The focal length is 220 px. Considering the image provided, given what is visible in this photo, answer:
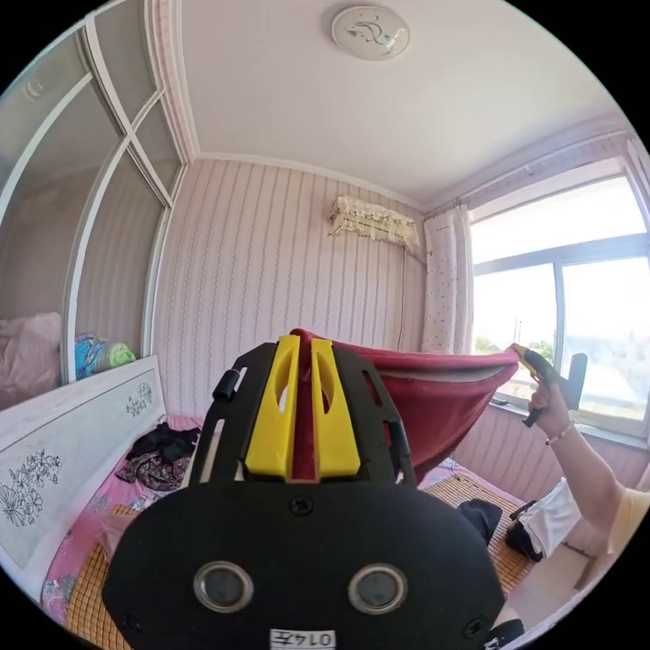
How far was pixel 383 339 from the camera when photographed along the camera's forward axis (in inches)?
86.34

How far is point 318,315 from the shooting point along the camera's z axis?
1.96 meters

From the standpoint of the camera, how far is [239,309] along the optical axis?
1708mm

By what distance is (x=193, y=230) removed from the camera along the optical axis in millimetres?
1582

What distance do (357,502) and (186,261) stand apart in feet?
6.57

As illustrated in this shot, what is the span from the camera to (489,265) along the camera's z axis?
184.6 centimetres

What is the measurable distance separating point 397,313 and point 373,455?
2331mm

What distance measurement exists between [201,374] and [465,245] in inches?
111.03

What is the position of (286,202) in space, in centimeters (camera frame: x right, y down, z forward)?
(-35.2, -118.3, 189.2)

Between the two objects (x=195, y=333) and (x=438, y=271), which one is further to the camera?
(x=438, y=271)

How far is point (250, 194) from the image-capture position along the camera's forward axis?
177.0cm

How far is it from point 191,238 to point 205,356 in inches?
40.54

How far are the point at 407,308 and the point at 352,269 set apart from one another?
77.0cm

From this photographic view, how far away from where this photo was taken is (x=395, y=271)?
2274mm

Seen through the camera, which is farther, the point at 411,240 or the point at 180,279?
the point at 411,240

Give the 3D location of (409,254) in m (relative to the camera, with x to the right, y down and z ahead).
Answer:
(0.985, -0.820, 2.360)

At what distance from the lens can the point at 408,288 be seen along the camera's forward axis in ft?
7.63

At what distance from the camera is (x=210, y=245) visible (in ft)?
5.36

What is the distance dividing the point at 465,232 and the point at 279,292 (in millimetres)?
2039

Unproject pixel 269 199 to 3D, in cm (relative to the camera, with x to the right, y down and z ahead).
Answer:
(-50.6, -119.8, 183.3)

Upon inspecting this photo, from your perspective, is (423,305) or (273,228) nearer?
(273,228)
